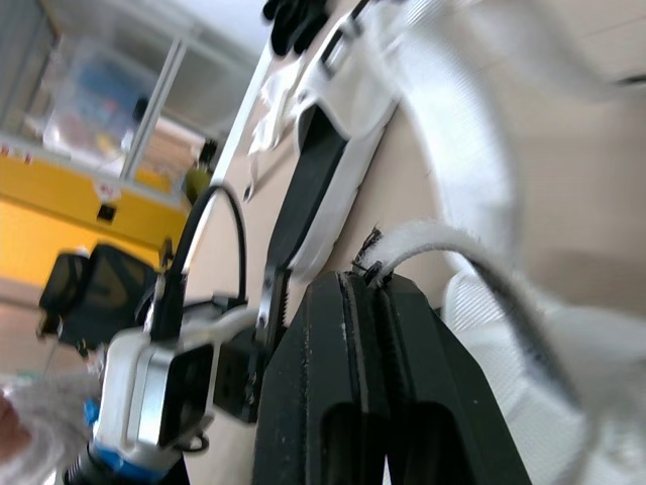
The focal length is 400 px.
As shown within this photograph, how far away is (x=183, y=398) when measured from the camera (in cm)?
17.0

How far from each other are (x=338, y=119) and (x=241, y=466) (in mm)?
271

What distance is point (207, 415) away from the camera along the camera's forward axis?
0.200 meters

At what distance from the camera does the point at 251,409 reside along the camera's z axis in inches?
7.47

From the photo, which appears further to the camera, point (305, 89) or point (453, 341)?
point (305, 89)

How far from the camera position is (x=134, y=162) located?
40.69 inches

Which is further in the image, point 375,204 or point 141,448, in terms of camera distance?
point 375,204

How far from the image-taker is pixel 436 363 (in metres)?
0.062

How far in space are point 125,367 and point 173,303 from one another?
31mm

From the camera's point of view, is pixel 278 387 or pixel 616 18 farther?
pixel 616 18

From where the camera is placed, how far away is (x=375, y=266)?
0.080 m

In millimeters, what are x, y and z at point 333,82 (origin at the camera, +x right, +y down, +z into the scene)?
(6, -109, 264)

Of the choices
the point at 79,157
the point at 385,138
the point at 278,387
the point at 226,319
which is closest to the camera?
the point at 278,387

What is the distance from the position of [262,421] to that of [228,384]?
6.00 inches

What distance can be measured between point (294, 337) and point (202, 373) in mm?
137

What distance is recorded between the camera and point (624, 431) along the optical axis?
0.310 feet

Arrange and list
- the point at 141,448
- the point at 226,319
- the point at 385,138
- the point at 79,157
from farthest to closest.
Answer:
the point at 79,157, the point at 385,138, the point at 226,319, the point at 141,448

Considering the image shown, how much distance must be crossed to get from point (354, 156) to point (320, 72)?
60 mm

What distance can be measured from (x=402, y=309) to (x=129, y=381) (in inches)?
5.20

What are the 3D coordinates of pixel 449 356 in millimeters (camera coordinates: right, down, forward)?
(20, 18, 65)

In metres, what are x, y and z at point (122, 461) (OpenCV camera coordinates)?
(-0.127, 0.135, 0.244)

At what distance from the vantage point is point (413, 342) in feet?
0.210

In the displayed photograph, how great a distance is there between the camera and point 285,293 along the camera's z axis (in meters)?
0.211
